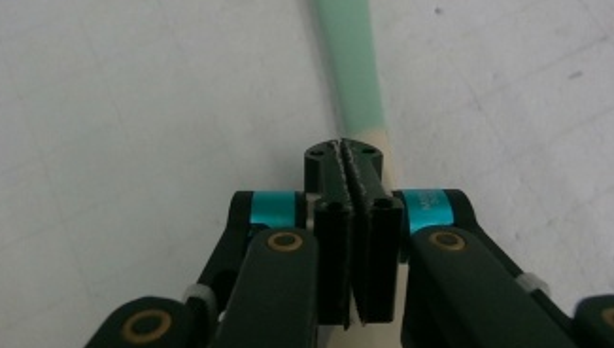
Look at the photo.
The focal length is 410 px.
The camera depth at point 426,139 is 0.117m.
The range from the camera to point 135,133 is 0.114m.
The distance from point 365,343 to point 426,139 is 0.058m.
As far as I can tell, point 337,10 is 0.124m from the camera.
The distance between the lens and point 350,167 is 0.085m.
Point 418,191 sits 0.078m from the camera.
